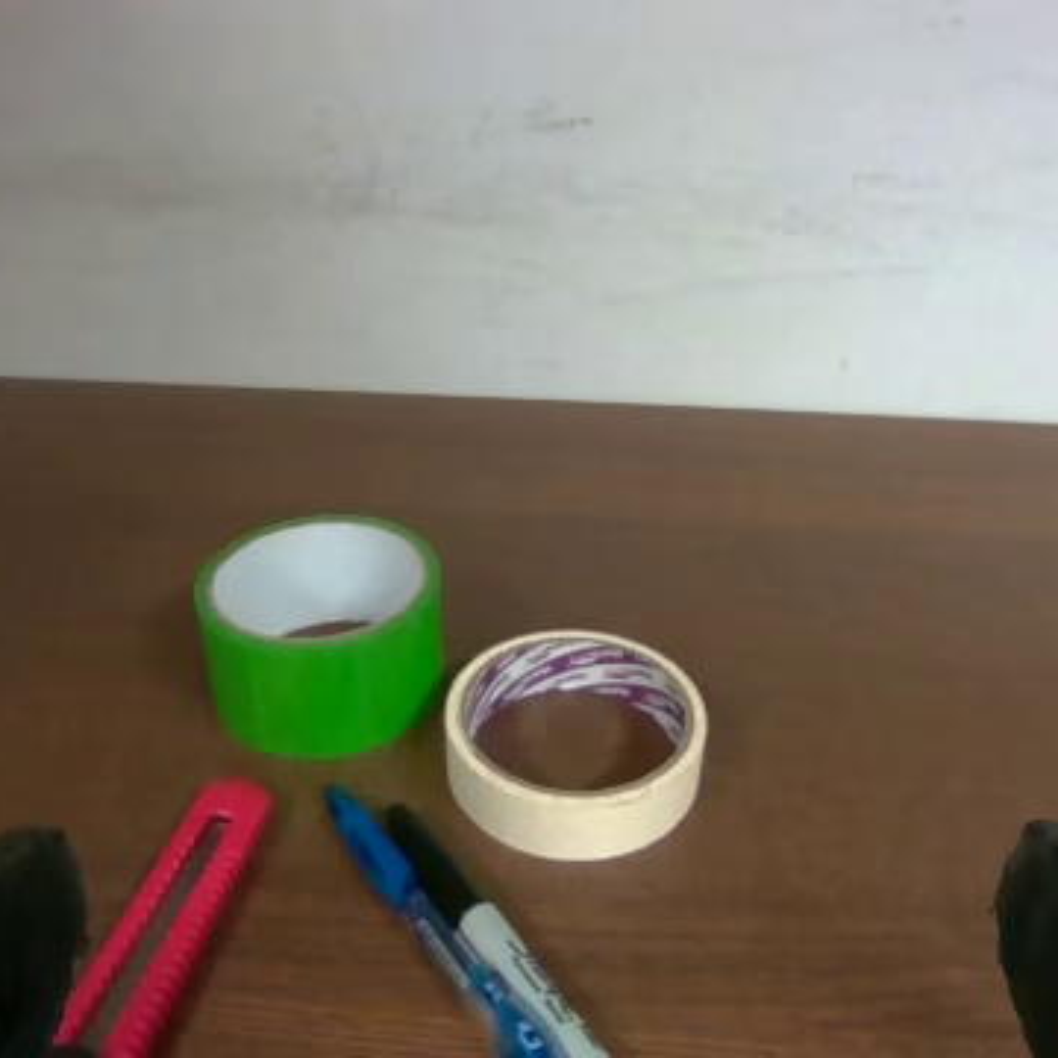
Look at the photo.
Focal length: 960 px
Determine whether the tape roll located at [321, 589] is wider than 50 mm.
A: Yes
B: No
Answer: A
